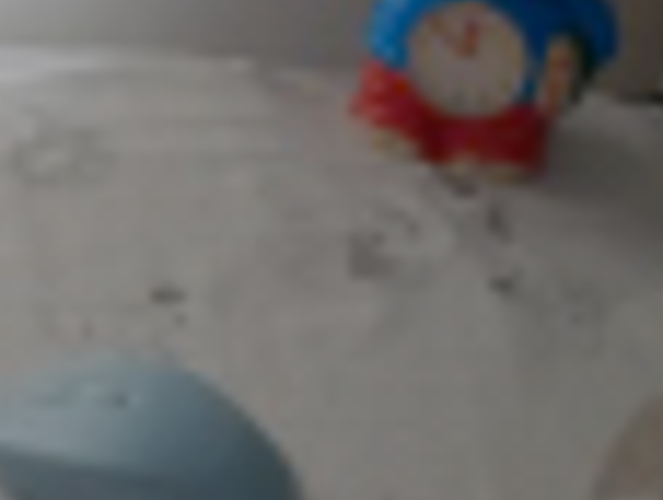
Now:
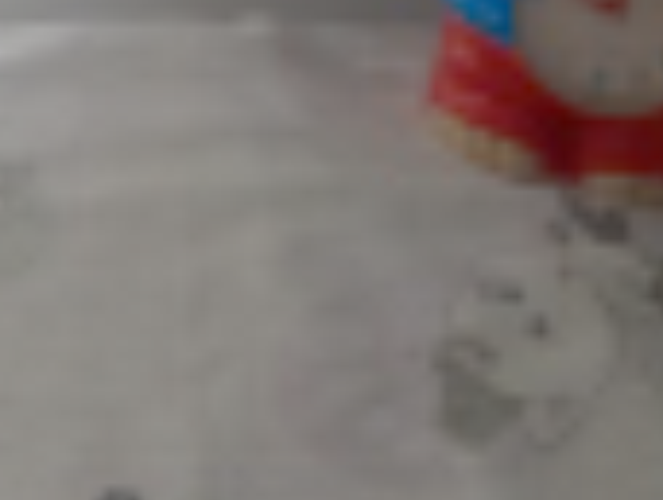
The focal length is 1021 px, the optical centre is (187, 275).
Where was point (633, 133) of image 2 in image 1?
[479, 129]
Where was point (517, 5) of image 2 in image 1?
[408, 49]
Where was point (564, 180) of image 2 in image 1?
[435, 160]
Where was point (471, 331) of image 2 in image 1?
[369, 227]
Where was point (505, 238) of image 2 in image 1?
[395, 186]
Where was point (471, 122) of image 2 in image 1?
[376, 123]
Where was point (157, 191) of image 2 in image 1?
[179, 149]
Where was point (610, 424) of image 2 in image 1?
[451, 281]
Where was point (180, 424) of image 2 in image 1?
[199, 259]
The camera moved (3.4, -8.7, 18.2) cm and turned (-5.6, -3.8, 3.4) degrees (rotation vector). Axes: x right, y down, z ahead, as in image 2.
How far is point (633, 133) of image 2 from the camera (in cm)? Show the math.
Same point in image 1: (479, 129)
Lens distortion: too large to triangulate
Depth by eye: about 30.8 cm
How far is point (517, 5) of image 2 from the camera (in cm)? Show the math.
Same point in image 1: (408, 49)
Lens distortion: too large to triangulate
Depth by eye: about 29.4 cm
